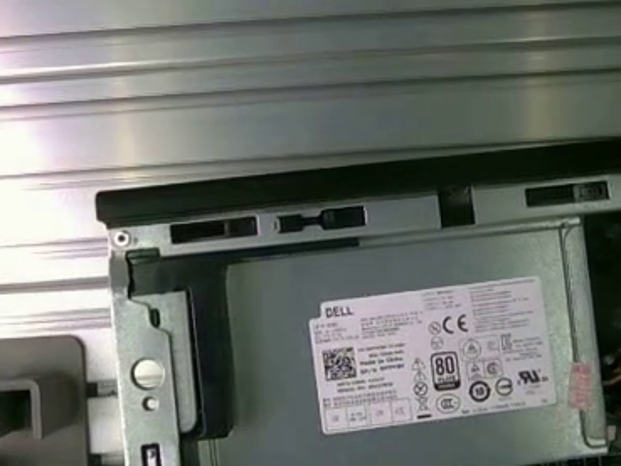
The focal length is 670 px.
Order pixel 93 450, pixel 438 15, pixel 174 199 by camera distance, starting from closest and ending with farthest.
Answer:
pixel 174 199, pixel 93 450, pixel 438 15

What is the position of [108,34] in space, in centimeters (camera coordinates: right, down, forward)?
(-11.4, -11.2, 37.9)

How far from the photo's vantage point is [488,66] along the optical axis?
38.7 centimetres

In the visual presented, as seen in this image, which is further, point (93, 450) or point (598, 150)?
point (93, 450)

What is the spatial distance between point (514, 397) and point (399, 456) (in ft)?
0.137

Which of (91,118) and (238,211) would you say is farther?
(91,118)

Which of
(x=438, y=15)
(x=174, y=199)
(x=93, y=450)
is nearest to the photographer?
(x=174, y=199)

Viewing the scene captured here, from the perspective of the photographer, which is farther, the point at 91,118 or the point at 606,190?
the point at 91,118

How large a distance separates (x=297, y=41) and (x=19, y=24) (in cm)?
15.7

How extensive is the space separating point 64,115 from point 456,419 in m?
0.276

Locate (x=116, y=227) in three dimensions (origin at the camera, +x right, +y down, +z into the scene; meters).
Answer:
(-0.060, -0.001, 0.204)

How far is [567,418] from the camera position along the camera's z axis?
215 millimetres

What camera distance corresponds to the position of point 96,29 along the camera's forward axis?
14.93 inches

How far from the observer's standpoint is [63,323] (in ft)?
1.194

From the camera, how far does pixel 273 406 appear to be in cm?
21.1

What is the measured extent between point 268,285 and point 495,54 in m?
0.242

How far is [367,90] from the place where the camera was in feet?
1.256

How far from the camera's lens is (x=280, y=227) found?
206 mm

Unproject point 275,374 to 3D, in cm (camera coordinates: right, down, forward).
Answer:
(-1.1, 4.6, 21.2)

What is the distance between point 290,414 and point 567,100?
27.0cm

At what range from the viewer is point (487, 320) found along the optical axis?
217mm

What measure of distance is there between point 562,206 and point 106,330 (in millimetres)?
254

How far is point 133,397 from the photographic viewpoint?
0.195m
